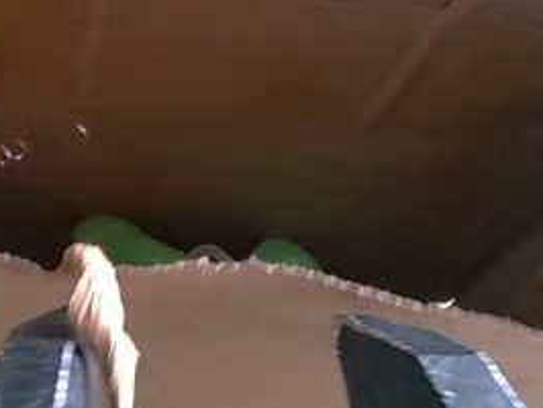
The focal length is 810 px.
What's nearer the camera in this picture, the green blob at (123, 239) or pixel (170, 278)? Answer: pixel (170, 278)
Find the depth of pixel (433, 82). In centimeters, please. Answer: 22.0 cm
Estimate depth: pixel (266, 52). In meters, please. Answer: 0.206 m
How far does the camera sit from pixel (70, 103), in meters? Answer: 0.212 m
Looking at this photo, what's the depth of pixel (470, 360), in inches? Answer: 3.1 in
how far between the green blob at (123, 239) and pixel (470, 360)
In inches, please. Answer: 6.4 in
